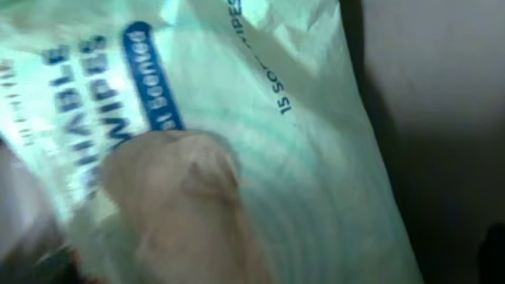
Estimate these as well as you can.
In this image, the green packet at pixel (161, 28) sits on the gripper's left.
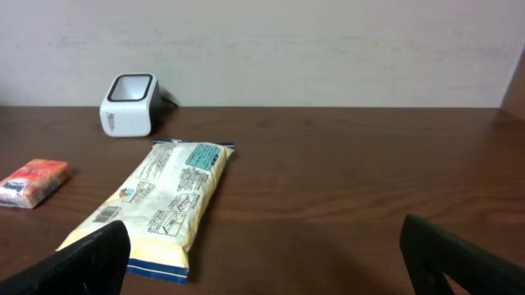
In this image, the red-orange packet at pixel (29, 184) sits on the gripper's left.
